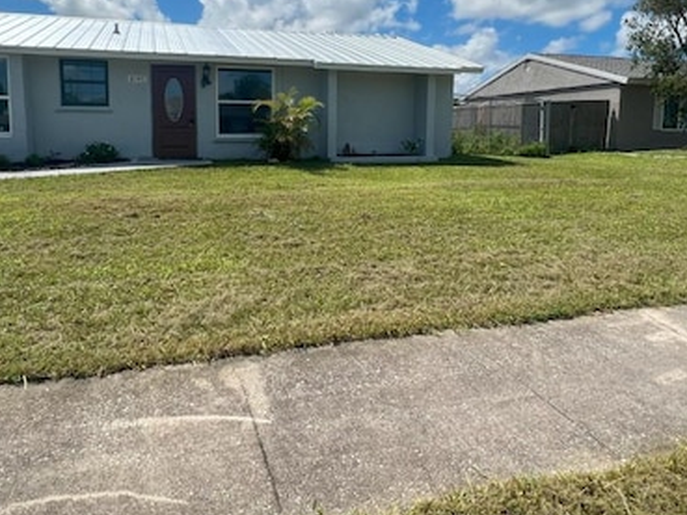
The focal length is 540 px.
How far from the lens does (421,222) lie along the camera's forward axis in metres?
6.72

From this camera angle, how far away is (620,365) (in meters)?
3.45

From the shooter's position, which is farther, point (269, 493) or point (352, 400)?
point (352, 400)

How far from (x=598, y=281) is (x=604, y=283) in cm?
5

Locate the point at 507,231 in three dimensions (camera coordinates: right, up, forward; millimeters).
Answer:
(1831, 336, 6419)

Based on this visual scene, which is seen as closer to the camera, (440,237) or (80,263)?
(80,263)

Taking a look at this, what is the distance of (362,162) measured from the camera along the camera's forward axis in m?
13.0

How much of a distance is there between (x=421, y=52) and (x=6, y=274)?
13509mm

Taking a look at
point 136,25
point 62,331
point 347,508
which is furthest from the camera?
point 136,25

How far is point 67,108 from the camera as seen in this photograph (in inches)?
435

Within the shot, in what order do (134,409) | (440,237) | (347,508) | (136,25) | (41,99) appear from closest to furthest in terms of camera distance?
(347,508) < (134,409) < (440,237) < (41,99) < (136,25)

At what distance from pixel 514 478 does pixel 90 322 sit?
2666 millimetres

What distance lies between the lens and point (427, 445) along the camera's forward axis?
8.52 feet

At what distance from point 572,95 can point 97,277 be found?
2230 cm

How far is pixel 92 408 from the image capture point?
2.70 meters

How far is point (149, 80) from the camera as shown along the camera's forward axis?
1155cm

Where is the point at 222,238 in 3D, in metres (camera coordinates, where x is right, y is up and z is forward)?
(-1.28, 0.21, 5.64)

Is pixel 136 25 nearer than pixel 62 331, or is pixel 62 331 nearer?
pixel 62 331

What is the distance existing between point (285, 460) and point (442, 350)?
4.63 ft

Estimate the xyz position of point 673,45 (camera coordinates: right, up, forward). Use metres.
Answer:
(11.32, 7.44, 19.17)

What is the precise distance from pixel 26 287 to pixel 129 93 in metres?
8.66

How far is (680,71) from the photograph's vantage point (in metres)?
19.2

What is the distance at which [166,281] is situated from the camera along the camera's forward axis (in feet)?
14.3
